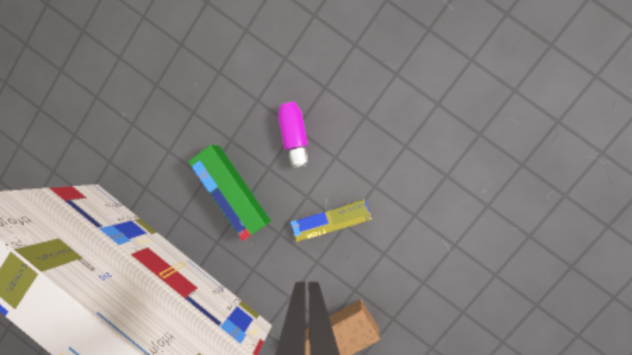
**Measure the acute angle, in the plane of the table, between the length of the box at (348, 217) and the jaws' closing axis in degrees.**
17 degrees.

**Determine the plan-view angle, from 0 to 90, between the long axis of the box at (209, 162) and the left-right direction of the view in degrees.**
56 degrees.

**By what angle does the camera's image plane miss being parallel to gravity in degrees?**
84 degrees.

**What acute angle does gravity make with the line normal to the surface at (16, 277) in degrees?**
0 degrees.

